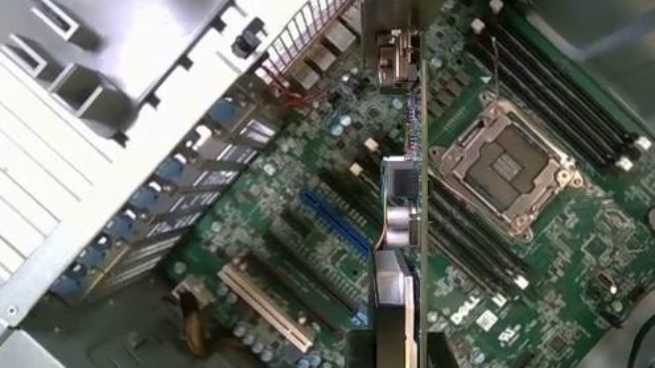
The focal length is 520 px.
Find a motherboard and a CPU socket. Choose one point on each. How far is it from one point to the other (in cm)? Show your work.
Motherboard: at (563, 211), depth ≈ 39.0 cm
CPU socket: at (505, 168), depth ≈ 38.7 cm
Gap in the image plane ≈ 5.5 cm
Depth gap = 39.0 − 38.7 = 0.3 cm
Total distance = √(gap in the image plane² + depth gap²) = √(5.5² + 0.3²) = 5.5 cm
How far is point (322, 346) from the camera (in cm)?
39.1
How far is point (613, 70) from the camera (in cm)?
35.7
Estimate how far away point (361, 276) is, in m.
0.390
